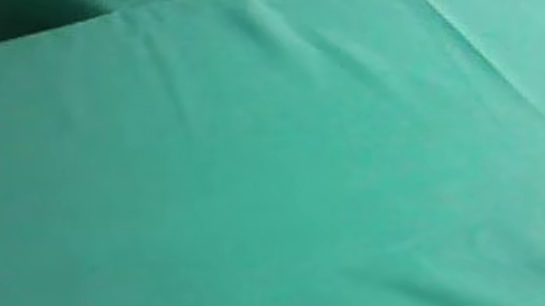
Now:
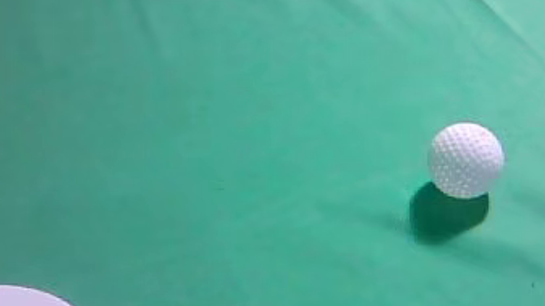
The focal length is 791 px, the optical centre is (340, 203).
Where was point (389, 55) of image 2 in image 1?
[407, 124]
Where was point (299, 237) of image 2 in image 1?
[320, 302]
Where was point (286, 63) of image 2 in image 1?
[308, 131]
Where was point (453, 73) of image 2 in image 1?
[470, 142]
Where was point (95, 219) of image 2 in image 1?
[123, 283]
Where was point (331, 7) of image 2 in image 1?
[351, 77]
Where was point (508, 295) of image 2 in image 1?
out of view
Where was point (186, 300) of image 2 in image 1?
out of view
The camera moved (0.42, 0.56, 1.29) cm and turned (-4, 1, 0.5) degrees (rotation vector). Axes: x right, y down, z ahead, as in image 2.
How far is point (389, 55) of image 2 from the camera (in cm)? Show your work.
In image 1: (407, 124)
Lens distortion: small
Corrected for the turn = (407, 124) rotated by (4, -1, -0.5) degrees = (393, 67)
Parallax in y = 67 - 55 = 12 px
Pixels from centre = 67 - 203 = -136 px
Depth = (focal length * move down - pixels from centre * move ahead) / parallax = (791 * 0.56 - (-136) * 1.29) / 12 = (442.96 - (-175.44)) / 12 = 618.4 / 12 = 51.5 cm
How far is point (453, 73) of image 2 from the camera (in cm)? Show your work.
In image 1: (470, 142)
Lens distortion: small
Corrected for the turn = (470, 142) rotated by (4, -1, -0.5) degrees = (456, 85)
Parallax in y = 85 - 73 = 12 px
Pixels from centre = 85 - 203 = -118 px
Depth = (focal length * move down - pixels from centre * move ahead) / parallax = (791 * 0.56 - (-118) * 1.29) / 12 = (442.96 - (-152.22)) / 12 = 595.18 / 12 = 49.6 cm
